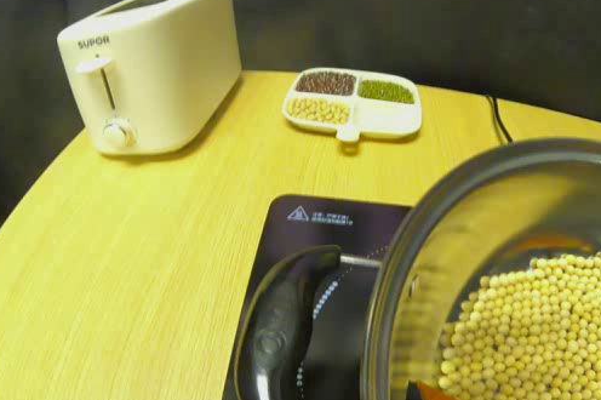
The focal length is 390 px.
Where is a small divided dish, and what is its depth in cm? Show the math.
Pixel: (354, 101)
Opposite edges: (283, 99), (422, 113)
Size in pixels = √((422 − 283)² + (113 − 99)²) = 140 px
True size ≈ 14.4 cm
Distance = focal length × true size ÷ size in pixels = 390 × 14.4 ÷ 140 = 40.1 cm
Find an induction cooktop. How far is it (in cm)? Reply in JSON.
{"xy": [330, 224], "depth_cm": 24.0}
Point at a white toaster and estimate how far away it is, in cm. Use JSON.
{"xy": [154, 68], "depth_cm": 23.9}
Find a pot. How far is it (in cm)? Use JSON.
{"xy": [585, 333], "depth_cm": 17.7}
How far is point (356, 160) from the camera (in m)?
0.339
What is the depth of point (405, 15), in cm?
38.2
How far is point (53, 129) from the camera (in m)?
0.415
